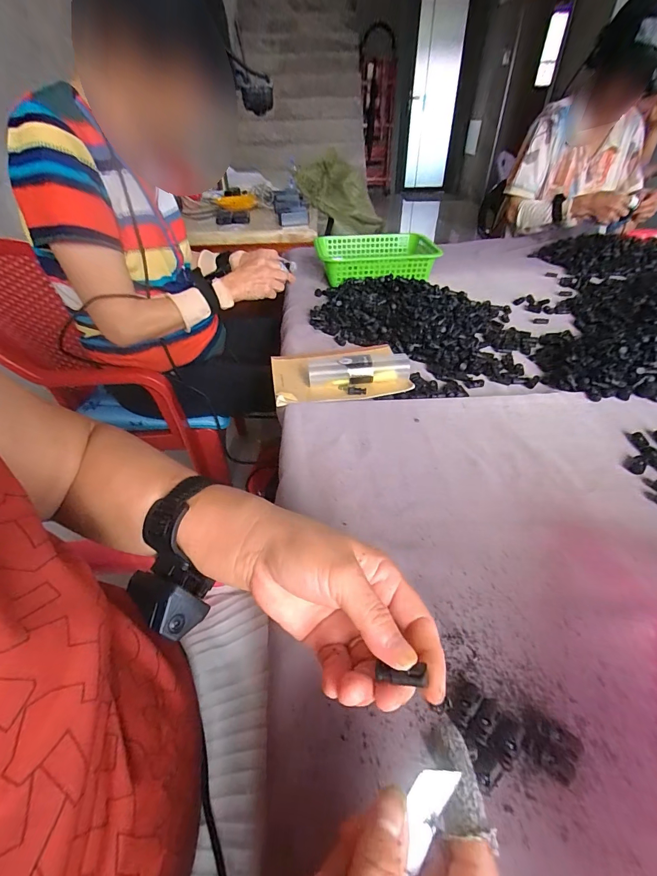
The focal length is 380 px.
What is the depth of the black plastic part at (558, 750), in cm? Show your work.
Edges: (528, 727), (577, 763)
Real size ≈ 4.0 cm
Apparent size = √((577 - 528)² + (763 - 727)²) = 61 px
Depth = focal length × real size / apparent size = 380 × 4.0 / 61 = 24.9 cm
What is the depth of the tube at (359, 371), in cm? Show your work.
Edges: (307, 375), (410, 362)
Real size ≈ 16.3 cm
Apparent size = √((410 - 307)² + (375 - 362)²) = 104 px
Depth = focal length × real size / apparent size = 380 × 16.3 / 104 = 59.6 cm
